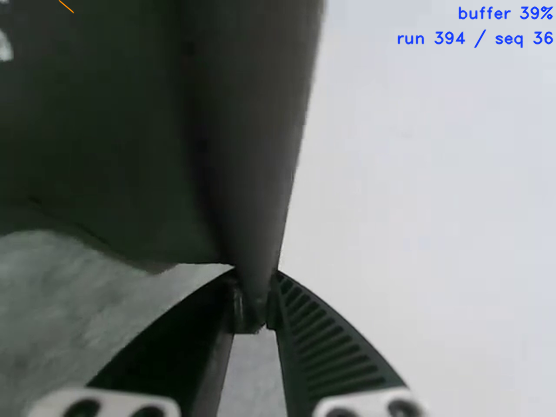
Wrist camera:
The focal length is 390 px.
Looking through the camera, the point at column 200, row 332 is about 9.7 cm away.
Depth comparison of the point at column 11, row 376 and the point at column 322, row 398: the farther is the point at column 11, row 376.
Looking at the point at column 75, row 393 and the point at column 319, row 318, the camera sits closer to the point at column 75, row 393.
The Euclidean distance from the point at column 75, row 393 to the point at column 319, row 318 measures 5.9 cm.
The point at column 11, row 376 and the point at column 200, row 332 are 12.0 cm apart.
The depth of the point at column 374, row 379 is 8.4 cm.
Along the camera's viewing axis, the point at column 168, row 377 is 8.0 cm out.
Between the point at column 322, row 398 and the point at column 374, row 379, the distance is 1.2 cm.
